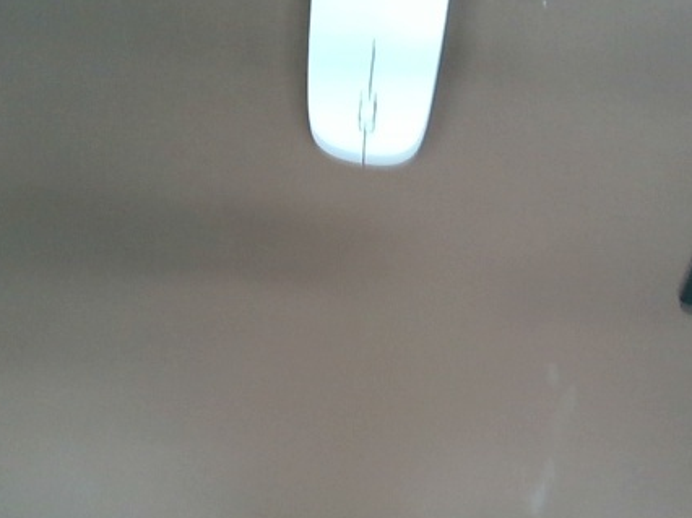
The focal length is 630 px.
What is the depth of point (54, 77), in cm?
29.2
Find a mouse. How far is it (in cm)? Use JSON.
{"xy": [377, 18], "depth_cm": 27.0}
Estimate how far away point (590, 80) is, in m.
0.295
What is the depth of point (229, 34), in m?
0.283
